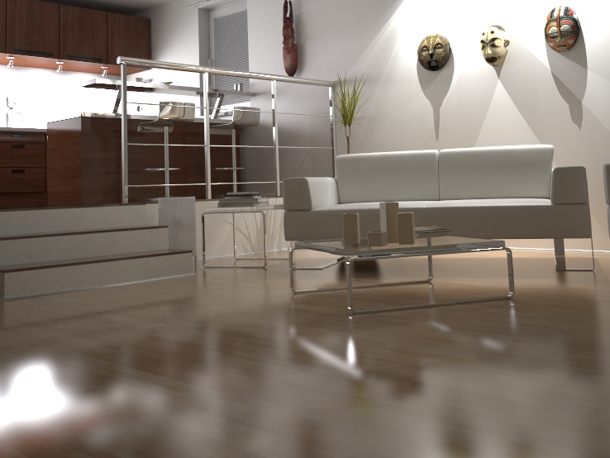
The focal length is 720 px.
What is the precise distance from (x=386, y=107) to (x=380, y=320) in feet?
12.2

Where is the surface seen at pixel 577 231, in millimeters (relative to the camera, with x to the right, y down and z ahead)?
(1475, 6, 4045)

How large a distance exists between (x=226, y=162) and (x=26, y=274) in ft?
12.4

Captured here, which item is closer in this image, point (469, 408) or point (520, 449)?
point (520, 449)

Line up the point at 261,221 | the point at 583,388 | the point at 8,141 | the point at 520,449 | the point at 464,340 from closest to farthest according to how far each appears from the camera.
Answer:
1. the point at 520,449
2. the point at 583,388
3. the point at 464,340
4. the point at 261,221
5. the point at 8,141

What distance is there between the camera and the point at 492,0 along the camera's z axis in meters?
5.52

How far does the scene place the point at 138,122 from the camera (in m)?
6.63

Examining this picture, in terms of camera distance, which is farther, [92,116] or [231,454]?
[92,116]

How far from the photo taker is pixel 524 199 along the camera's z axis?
432 cm

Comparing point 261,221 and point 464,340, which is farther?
point 261,221

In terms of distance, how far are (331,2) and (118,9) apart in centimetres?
328

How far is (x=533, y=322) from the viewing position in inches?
108

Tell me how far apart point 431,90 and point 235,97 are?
7.79 feet

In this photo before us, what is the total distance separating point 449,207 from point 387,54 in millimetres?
2437

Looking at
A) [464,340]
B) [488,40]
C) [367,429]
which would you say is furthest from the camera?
[488,40]

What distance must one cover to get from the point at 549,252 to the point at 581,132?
88 cm

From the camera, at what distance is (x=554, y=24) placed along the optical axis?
5144 mm

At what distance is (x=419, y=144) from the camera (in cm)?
611

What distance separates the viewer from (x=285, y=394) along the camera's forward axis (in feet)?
6.28

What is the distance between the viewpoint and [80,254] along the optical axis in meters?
4.31

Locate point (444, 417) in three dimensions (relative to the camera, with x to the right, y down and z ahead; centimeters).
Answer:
(31, 41, 171)

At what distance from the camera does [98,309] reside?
11.0 ft

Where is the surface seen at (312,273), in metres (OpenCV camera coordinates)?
(0.05, 0.26, 4.48)
